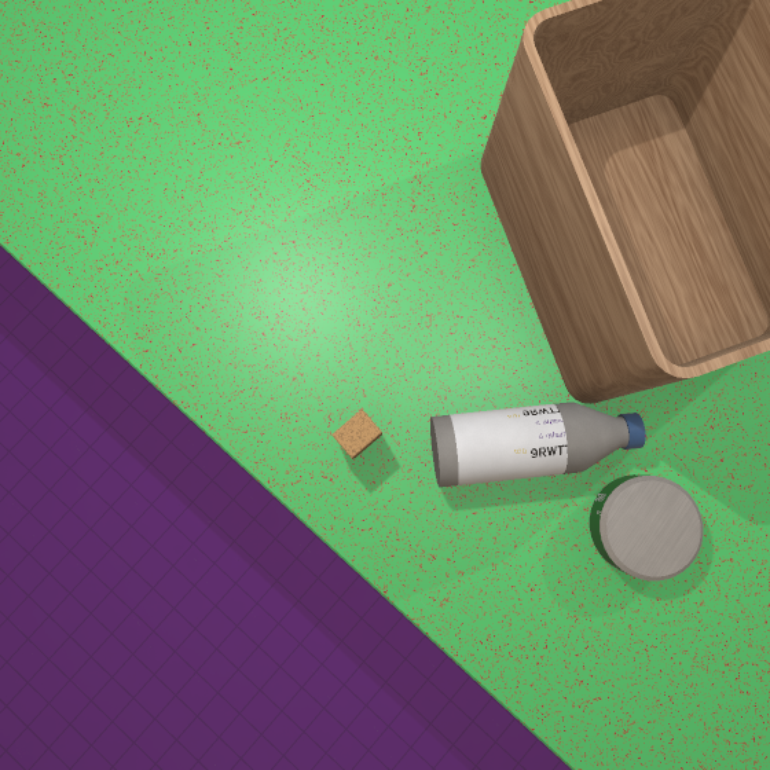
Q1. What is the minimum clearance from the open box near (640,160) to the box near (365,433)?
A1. about 17 centimetres

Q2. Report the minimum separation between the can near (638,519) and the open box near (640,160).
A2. about 7 centimetres

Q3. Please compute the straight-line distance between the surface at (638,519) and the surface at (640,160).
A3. about 32 centimetres

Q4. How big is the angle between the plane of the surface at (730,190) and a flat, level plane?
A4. about 90°

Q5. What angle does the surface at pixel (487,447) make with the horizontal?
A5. about 2°

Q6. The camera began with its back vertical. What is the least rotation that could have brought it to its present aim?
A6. about 83°

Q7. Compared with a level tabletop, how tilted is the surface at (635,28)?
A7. about 90°

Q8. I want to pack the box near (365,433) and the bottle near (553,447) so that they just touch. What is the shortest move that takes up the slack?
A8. about 4 centimetres

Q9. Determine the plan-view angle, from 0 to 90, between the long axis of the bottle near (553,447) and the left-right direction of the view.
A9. about 6°

